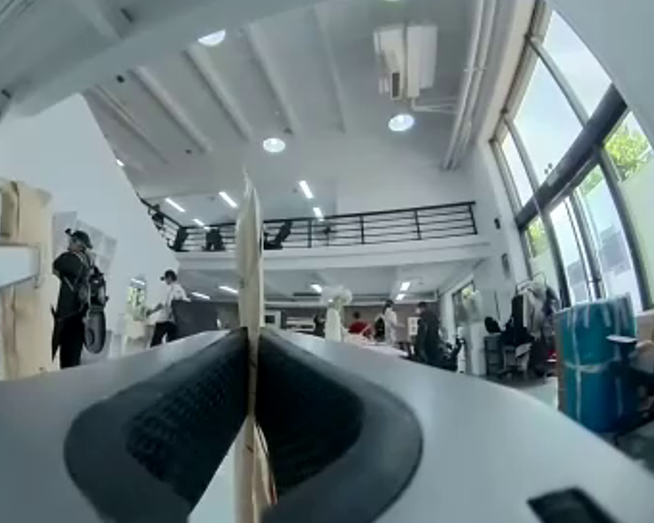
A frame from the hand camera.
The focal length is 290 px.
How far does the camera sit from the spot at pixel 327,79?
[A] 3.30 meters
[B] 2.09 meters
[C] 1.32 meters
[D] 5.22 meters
D
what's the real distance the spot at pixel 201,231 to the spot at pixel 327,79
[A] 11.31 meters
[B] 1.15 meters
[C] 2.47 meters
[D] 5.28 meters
D
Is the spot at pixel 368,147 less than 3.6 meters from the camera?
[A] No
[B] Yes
A
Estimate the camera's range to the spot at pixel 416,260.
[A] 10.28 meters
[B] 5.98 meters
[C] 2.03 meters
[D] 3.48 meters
B
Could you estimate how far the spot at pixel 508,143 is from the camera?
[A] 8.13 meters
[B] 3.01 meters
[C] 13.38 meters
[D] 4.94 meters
D
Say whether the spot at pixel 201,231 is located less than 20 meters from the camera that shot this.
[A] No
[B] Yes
B
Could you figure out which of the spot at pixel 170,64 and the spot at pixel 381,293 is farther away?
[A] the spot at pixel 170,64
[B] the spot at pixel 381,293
B
